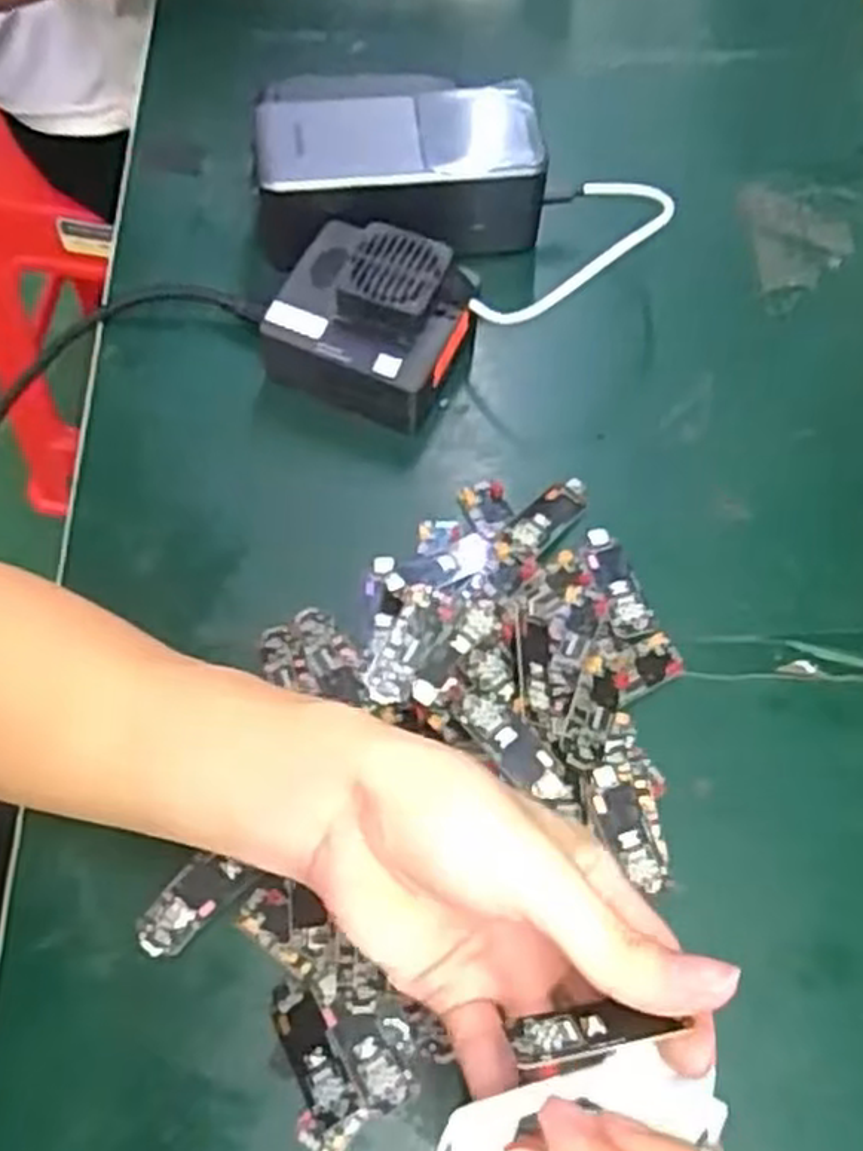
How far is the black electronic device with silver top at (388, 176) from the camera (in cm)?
47.3
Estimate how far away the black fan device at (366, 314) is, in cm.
45.0
